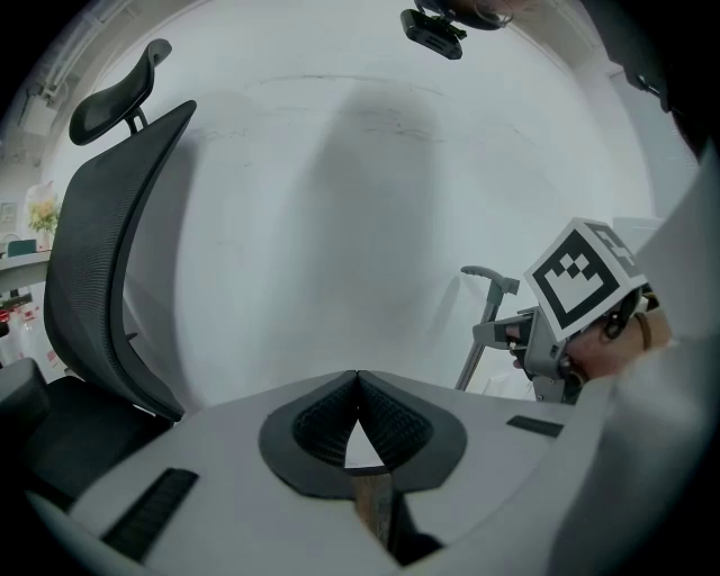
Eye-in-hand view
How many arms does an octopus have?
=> An octopus has eight arms.
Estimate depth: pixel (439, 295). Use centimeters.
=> Roughly 28.8 cm
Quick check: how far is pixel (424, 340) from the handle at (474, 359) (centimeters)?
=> Roughly 10.3 cm
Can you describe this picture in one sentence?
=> A fisheye view from a gripper shows a white wall, an office chair on the left, and a hand on the right with a second device that has a black-and-white marker cube and is by a hammer-like tool.
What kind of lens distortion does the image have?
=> Strong fisheye distortion with dark corners.
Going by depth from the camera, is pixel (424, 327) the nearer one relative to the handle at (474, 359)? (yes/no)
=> No
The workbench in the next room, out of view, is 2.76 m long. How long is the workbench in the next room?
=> The workbench in the next room is 2.76 m long.
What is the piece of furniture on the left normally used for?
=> It is normally used for sitting on, such as at a desk.
